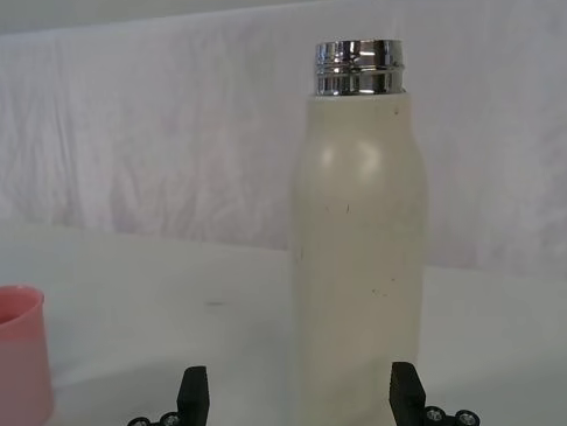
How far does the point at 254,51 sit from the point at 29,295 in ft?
1.400

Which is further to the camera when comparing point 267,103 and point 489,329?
point 267,103

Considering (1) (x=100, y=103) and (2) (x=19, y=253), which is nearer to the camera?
(2) (x=19, y=253)

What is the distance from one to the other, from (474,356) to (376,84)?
0.824 ft

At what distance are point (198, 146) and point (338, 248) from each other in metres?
0.507

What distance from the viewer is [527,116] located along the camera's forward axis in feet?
1.666

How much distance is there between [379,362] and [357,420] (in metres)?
0.036

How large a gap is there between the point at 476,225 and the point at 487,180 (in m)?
0.057

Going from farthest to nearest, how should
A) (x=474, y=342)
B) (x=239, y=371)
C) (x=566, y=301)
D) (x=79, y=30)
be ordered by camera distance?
(x=79, y=30)
(x=566, y=301)
(x=474, y=342)
(x=239, y=371)

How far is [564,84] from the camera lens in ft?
1.603

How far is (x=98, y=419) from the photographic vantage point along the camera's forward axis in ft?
0.969

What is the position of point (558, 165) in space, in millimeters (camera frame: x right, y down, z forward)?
(304, -53, 508)

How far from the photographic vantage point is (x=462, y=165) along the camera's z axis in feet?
1.786

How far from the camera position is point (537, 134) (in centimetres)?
50.9

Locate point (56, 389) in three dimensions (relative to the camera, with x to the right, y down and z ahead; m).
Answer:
(-0.166, 0.129, 0.328)

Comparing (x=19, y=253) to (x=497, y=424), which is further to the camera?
(x=19, y=253)

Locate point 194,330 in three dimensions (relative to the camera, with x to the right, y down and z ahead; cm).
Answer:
(-8.0, 10.5, 40.6)

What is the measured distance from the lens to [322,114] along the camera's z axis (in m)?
0.206

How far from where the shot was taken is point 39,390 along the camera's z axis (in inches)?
11.18

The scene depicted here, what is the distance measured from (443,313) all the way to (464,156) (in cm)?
20.7

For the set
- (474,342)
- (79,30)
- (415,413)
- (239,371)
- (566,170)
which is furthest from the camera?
(79,30)

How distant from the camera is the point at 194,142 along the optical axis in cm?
67.8

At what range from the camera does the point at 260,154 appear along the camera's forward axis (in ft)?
2.108
